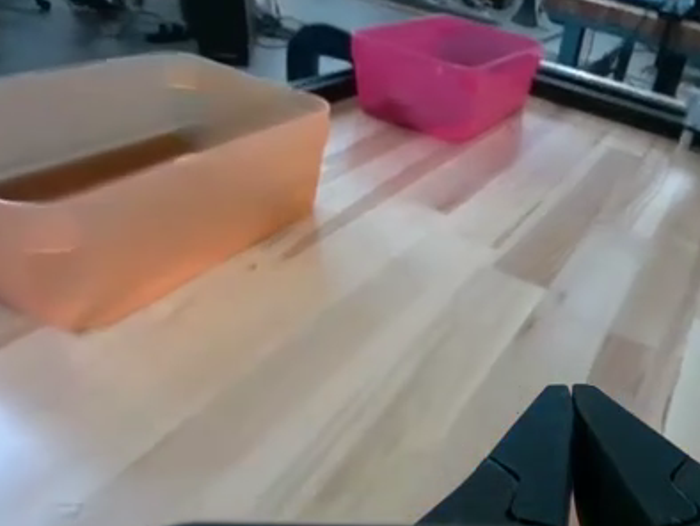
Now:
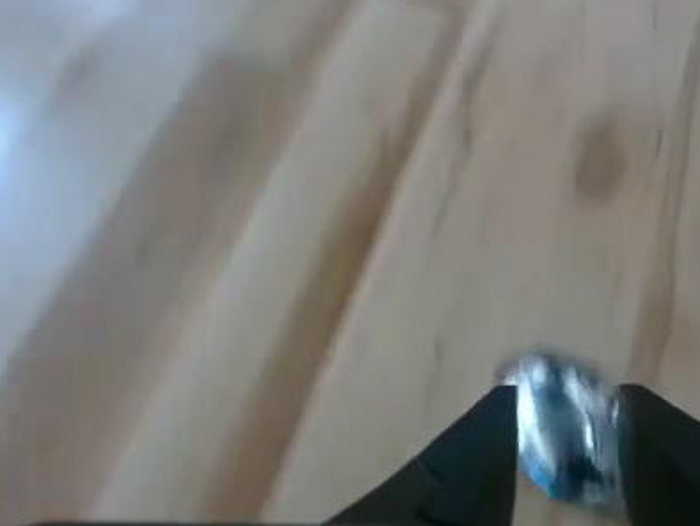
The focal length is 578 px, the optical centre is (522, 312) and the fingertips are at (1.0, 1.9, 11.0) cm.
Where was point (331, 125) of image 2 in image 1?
[698, 392]
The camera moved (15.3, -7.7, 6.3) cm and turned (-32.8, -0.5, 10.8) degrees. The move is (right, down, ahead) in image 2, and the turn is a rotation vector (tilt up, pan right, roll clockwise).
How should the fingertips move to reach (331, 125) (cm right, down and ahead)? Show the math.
In image 1: (698, 392)
Lens distortion: small
Without the rotation = (698, 392) rotated by (32.8, 0.5, -10.8) degrees = (702, 4)
Disparity in x = 702 - 331 = 371 px
Pixels from centre = 702 - 522 = 180 px
Depth = (focal length × move right - pixels from centre × move ahead) / disparity = (578 × 15.3 - 180 × 6.3) / 371 = (8843.4 - 1134) / 371 = 7709.4 / 371 = 20.8 cm
Right of the camera = (x - centre x) × depth / focal length = (331 - 522) × 20.8 / 578 = -6.9 cm
Down from the camera = (y - centre y) × depth / focal length = (125 - 312) × 20.8 / 578 = -6.7 cm
From the fingertips = (right, down, depth) - fingertips = (-6.9, -6.7, 20.8) - (1.0, 1.9, 11.0) = (-7.9, -8.6, 9.8) cm
Between the fingers? no
